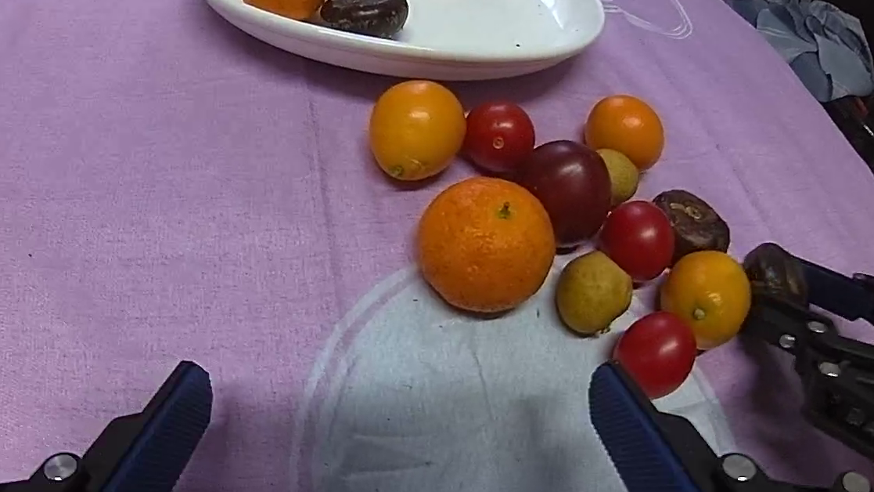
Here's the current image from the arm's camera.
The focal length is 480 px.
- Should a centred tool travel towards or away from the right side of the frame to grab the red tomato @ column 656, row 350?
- Towards
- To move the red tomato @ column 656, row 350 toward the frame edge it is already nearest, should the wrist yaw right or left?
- Left
